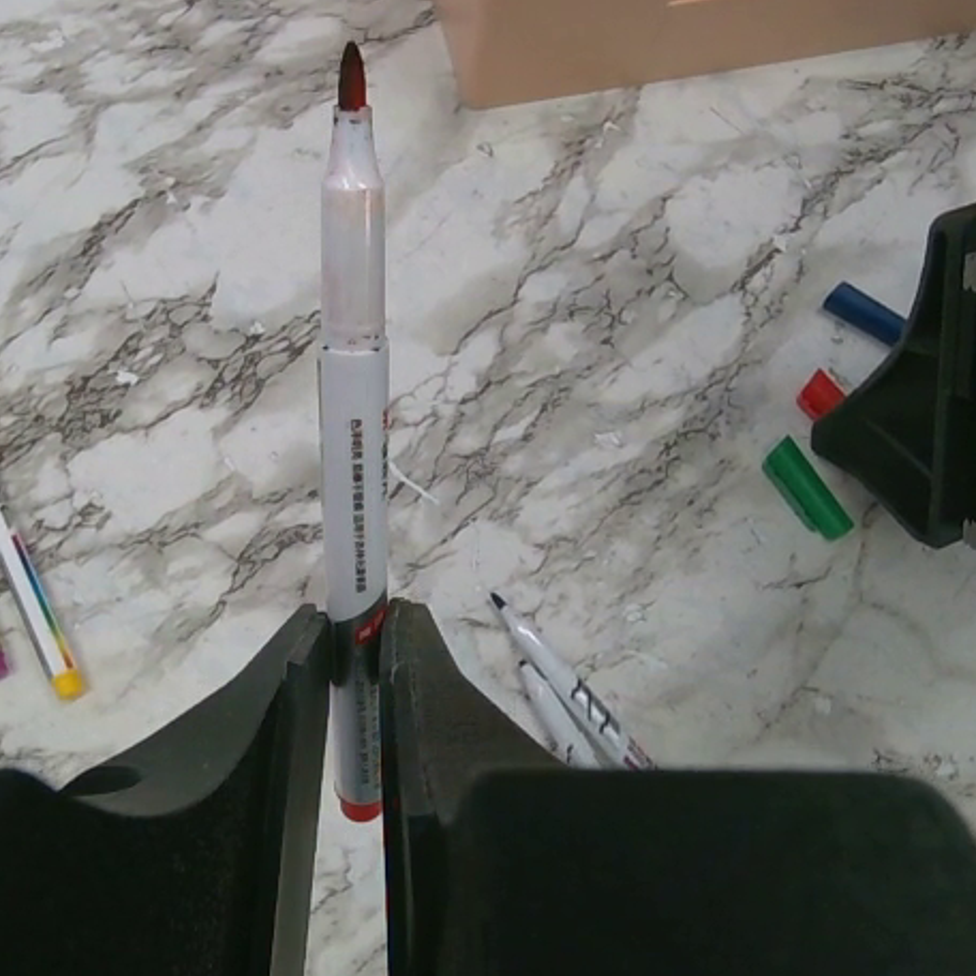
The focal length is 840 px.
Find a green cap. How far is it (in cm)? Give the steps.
Pixel: (786, 465)
Edge pixels: (773, 449), (839, 537)
Size in the image = √((839 − 773)² + (537 − 449)²) = 110 px
True size ≈ 4.0 cm
Distance from the camera = focal length × true size ÷ size in the image = 840 × 4.0 ÷ 110 = 30.5 cm
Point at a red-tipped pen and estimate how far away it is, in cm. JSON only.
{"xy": [349, 101], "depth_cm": 10.1}
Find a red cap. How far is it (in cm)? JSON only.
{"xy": [820, 399], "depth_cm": 32.5}
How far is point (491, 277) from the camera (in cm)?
34.9
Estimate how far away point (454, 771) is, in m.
0.076
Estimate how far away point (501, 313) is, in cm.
34.4
